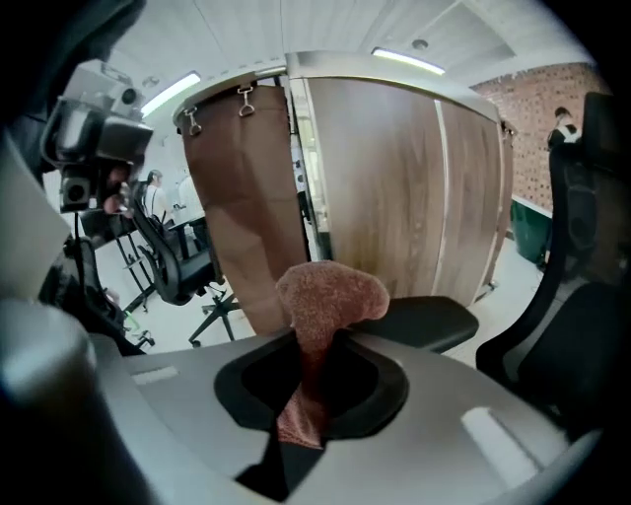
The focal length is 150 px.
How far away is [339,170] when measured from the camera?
0.928 ft

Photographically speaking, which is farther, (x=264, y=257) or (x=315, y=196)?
(x=264, y=257)

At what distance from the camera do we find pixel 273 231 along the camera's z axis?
357mm

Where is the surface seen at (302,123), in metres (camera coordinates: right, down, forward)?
(-0.028, -0.250, 0.236)

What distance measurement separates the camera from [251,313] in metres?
0.44

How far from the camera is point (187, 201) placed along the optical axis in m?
1.68

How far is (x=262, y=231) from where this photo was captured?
35.4cm

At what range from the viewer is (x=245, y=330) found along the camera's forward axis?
2.992 ft

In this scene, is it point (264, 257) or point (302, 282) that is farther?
point (264, 257)

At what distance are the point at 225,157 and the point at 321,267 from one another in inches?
13.07

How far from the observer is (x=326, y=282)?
98mm

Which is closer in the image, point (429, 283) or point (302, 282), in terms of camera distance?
point (302, 282)

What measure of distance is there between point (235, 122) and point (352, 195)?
0.30 metres

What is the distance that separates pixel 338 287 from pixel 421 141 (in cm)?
41.4

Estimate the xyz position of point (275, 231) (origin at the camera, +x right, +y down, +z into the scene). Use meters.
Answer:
(-0.100, -0.052, 0.358)

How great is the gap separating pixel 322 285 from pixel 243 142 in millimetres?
337

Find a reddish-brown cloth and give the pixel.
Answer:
(324, 294)

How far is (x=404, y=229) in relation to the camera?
1.166ft
